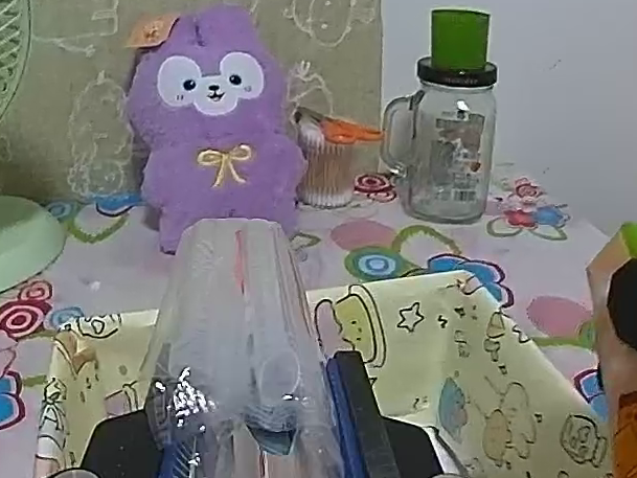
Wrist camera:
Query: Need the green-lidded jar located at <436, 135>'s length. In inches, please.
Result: roughly 7.4 in
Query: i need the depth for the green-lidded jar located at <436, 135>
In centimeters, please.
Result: roughly 54.3 cm
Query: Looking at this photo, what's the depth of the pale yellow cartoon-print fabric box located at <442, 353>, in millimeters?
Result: roughly 306 mm
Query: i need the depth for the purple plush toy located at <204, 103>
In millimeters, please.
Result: roughly 527 mm
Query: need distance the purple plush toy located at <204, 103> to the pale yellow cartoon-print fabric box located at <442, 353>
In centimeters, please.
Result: roughly 30.3 cm
